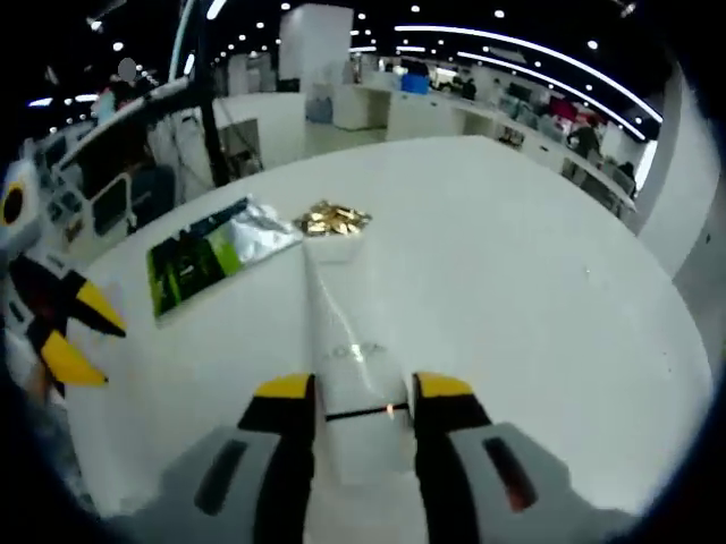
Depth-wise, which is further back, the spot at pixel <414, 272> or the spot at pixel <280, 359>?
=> spot at pixel <414, 272>
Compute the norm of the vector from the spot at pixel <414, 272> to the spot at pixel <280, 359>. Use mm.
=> 127
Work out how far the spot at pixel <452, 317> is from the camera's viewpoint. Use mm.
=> 169
